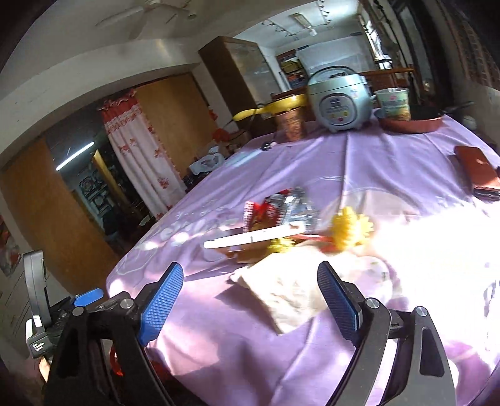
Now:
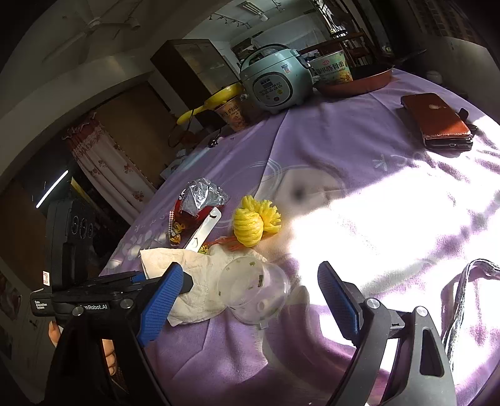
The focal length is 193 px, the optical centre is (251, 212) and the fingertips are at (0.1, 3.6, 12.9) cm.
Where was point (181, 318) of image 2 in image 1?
[286, 317]
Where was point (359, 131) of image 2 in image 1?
[422, 169]
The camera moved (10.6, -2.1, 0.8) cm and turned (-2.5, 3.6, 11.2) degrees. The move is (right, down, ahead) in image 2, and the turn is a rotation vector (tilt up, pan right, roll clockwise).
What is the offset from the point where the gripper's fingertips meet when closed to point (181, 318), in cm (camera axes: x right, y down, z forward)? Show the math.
Match in image 1: (286, 317)
Lens distortion: too large to triangulate
Depth by eye: about 15.5 cm
Right of the camera: about -6.7 cm
Down from the camera: about 10.2 cm
Offset = (right, down, depth) - fingertips = (-6.7, 10.2, 15.5) - (0.1, 3.6, 12.9) = (-6.8, 6.6, 2.6) cm
Between the fingers? no
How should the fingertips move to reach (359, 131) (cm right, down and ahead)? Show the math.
Match in image 1: (422, 169)
Lens distortion: too large to triangulate
Depth by eye: about 23.7 cm
Right of the camera: about 16.2 cm
Down from the camera: about -12.2 cm
Offset = (right, down, depth) - fingertips = (16.2, -12.2, 23.7) - (0.1, 3.6, 12.9) = (16.1, -15.8, 10.8) cm
Between the fingers? no
